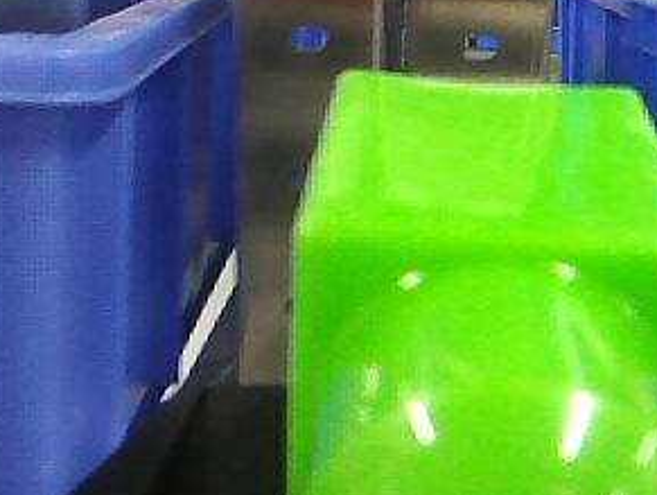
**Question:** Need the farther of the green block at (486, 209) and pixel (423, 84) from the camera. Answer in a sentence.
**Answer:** Pixel (423, 84), it's more distant.

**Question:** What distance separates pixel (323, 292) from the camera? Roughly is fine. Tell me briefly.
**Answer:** Roughly 9 cm from the viewpoint.

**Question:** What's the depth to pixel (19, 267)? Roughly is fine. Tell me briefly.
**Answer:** About 30 cm.

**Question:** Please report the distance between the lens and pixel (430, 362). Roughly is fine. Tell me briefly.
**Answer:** Close to 8 cm.

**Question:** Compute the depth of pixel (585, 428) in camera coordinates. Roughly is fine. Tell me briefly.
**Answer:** Maybe 7 cm.

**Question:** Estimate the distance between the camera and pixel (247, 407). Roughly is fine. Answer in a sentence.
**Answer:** It's roughly 11 cm from the lens.

